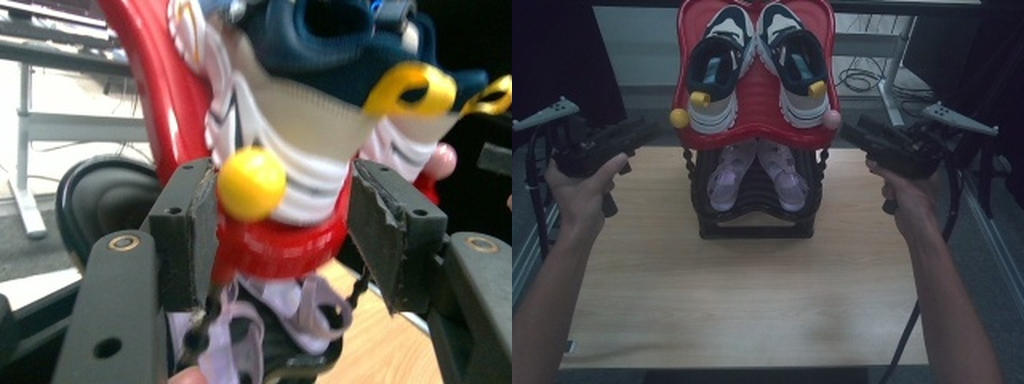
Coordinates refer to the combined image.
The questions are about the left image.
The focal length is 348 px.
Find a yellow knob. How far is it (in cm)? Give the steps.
Location: (253, 183)
Edges: (251, 146), (251, 221)
Apparent size = 221 − 146 = 75 px
Actual size ≈ 3.4 cm
Depth = focal length × actual size ÷ apparent size = 348 × 3.4 ÷ 75 = 15.8 cm
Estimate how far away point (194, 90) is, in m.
0.21
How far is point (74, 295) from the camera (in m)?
0.07
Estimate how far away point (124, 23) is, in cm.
21.1
